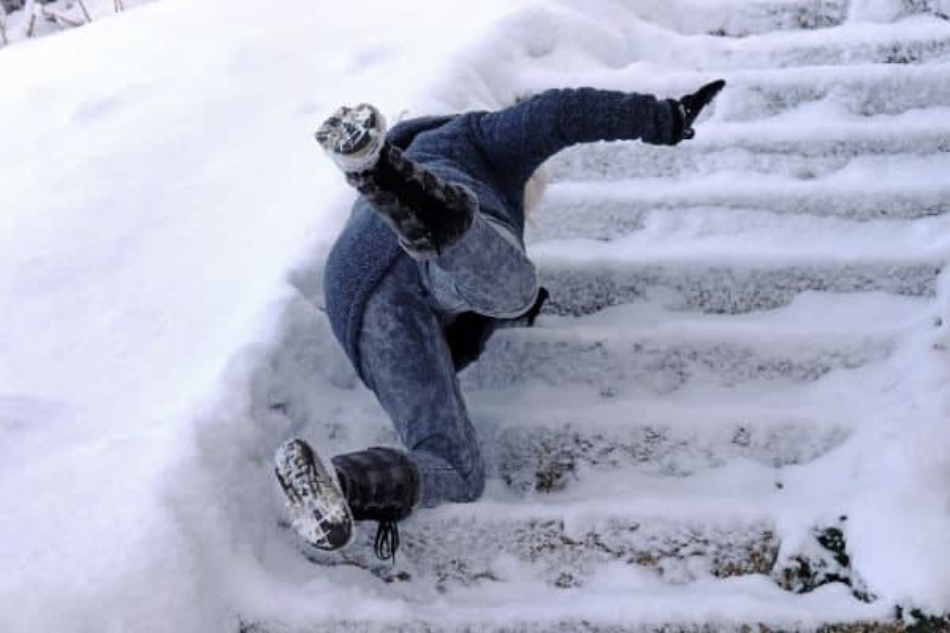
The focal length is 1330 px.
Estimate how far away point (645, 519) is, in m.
2.82
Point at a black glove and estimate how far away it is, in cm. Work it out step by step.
Position in the image: (695, 108)
Edges: (675, 135), (718, 79)
Span in the image = √((718 − 675)² + (135 − 79)²) = 71 px
Actual span ≈ 16.1 cm
Depth = focal length × actual span ÷ span in the image = 1330 × 16.1 ÷ 71 = 301.6 cm
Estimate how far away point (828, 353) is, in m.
3.10
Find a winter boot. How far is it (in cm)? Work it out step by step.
Position in the image: (398, 184)
Edges: (330, 117), (456, 241)
Span in the image = √((456 − 330)² + (241 − 117)²) = 177 px
Actual span ≈ 33.8 cm
Depth = focal length × actual span ÷ span in the image = 1330 × 33.8 ÷ 177 = 254.0 cm
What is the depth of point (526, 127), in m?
2.99
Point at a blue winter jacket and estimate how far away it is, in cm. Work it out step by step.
Position in the image: (485, 174)
Edges: (323, 279), (649, 95)
Span in the image = √((649 − 323)² + (279 − 95)²) = 374 px
Actual span ≈ 84.0 cm
Depth = focal length × actual span ÷ span in the image = 1330 × 84.0 ÷ 374 = 298.7 cm
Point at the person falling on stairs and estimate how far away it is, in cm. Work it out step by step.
Position in the image: (437, 285)
Edges: (319, 546), (547, 90)
Span in the image = √((547 − 319)² + (546 − 90)²) = 510 px
Actual span ≈ 108.9 cm
Depth = focal length × actual span ÷ span in the image = 1330 × 108.9 ÷ 510 = 284.0 cm
